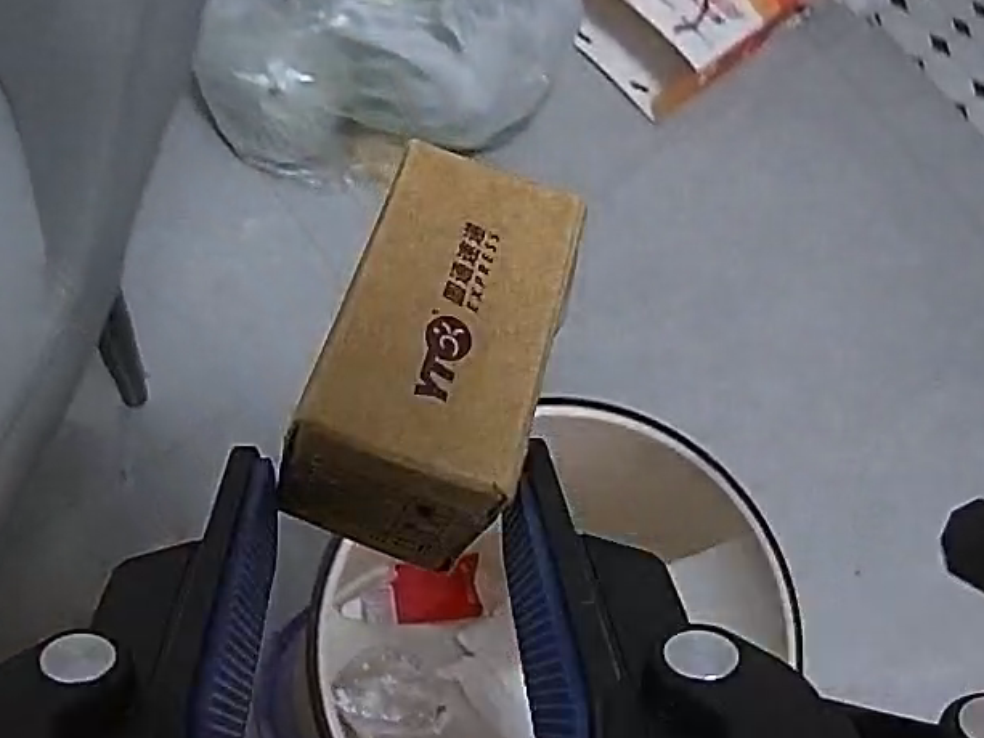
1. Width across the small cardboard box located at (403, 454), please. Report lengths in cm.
2.5
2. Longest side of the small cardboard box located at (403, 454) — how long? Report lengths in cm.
5.1
